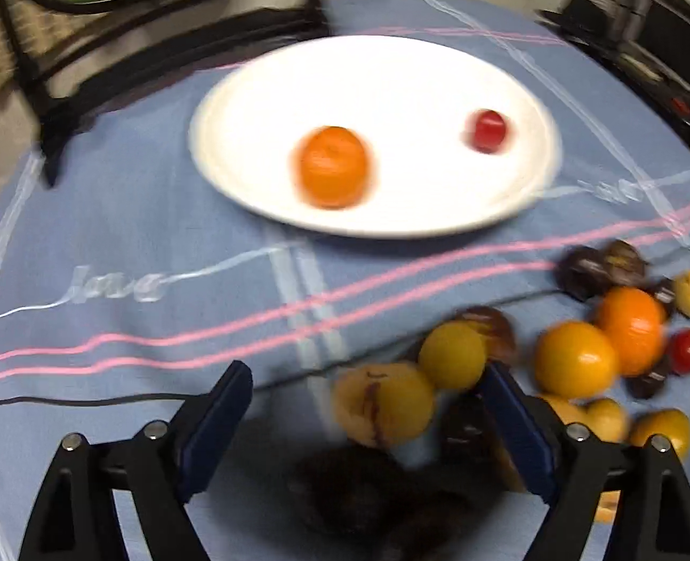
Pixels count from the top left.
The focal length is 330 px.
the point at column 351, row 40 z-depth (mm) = 258
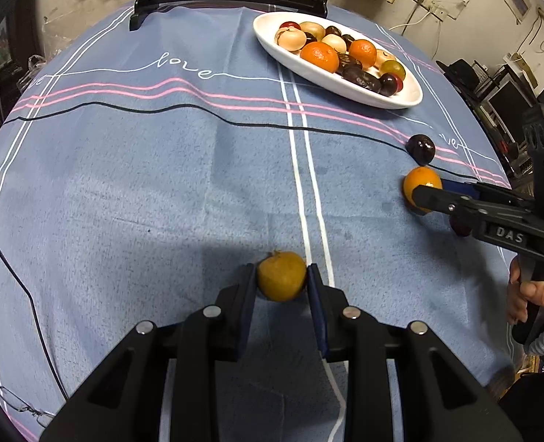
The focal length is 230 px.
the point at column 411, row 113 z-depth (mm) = 249
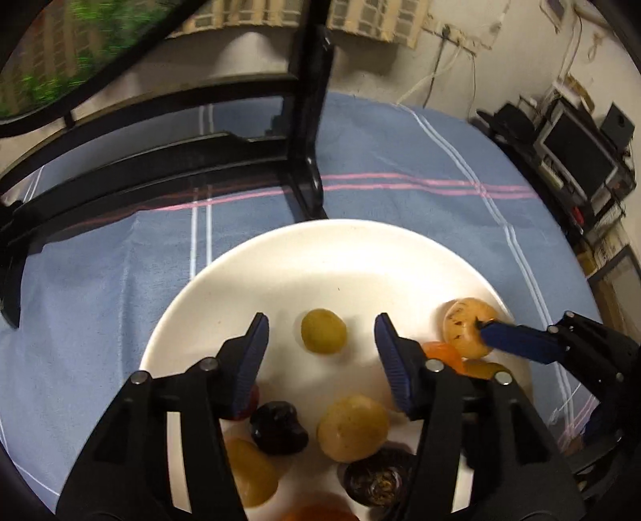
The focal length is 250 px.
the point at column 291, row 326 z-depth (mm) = 143
